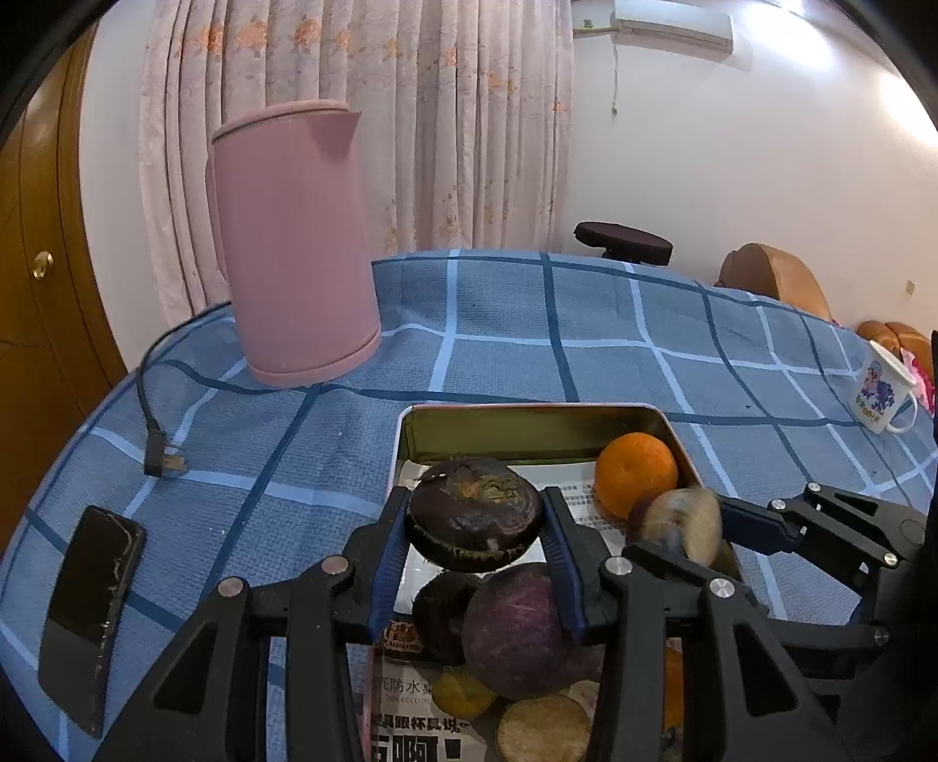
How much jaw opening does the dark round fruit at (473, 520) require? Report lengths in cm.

I'd estimate 4.1 cm.

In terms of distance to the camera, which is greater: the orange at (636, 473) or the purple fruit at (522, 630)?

The orange, it's more distant.

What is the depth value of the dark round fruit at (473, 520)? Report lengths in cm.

Around 9.8 cm.

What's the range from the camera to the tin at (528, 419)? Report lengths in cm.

20.0 cm or so.

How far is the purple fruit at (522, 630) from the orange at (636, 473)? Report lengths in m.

Roughly 0.110 m.

